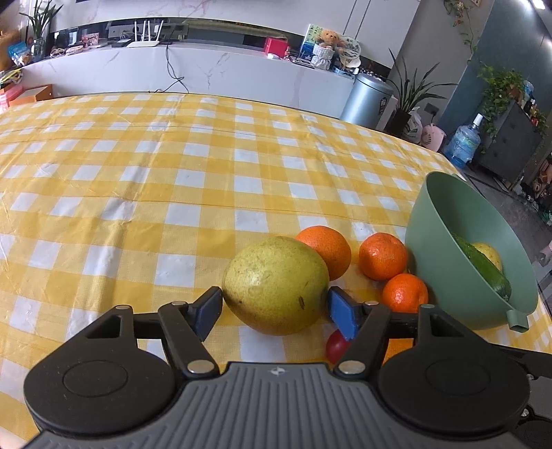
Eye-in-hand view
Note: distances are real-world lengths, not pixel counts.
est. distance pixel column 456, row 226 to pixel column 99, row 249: 42 cm.
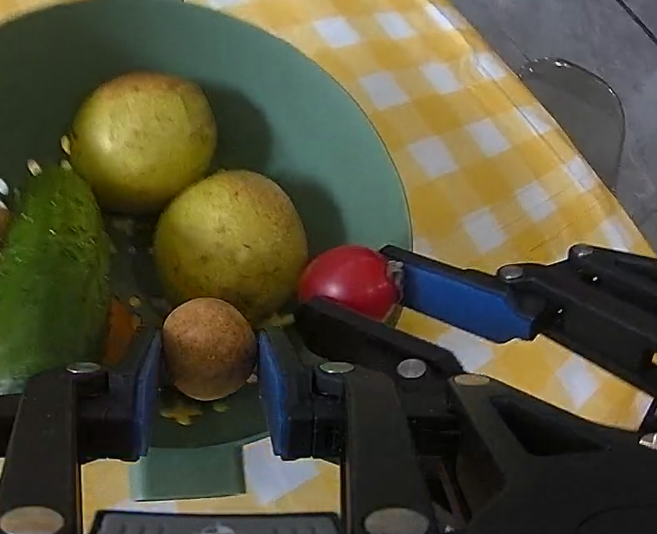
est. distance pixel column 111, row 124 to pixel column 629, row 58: 176 cm.
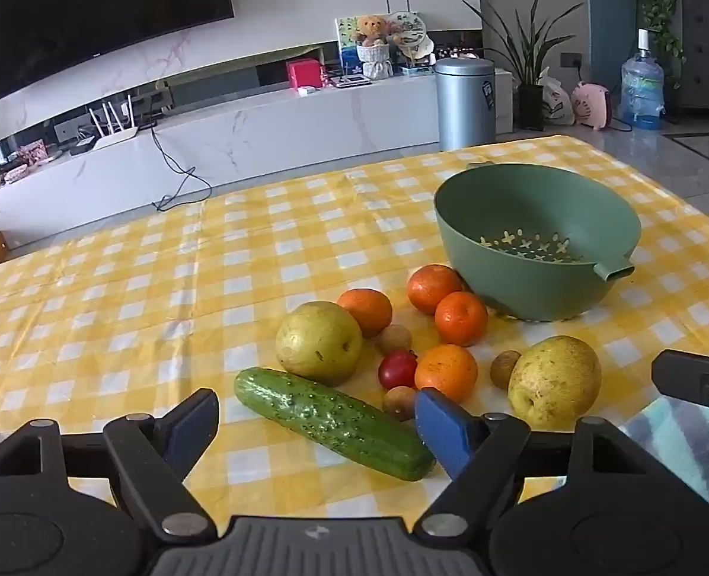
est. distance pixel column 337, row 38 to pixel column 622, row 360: 195 cm.
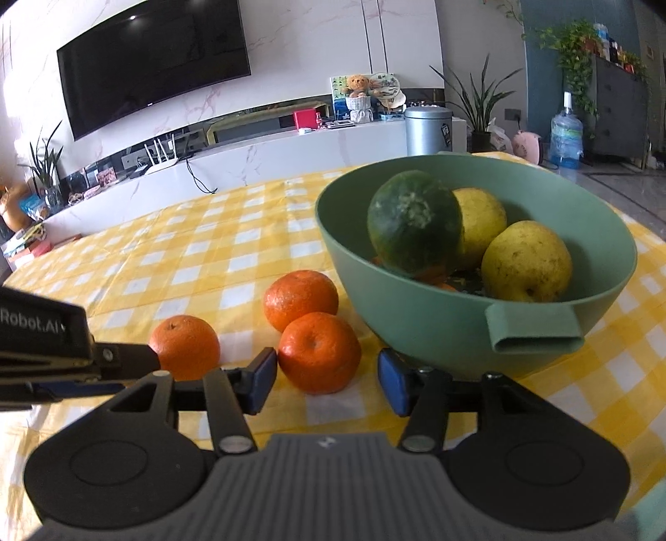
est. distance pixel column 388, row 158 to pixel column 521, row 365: 175 cm.
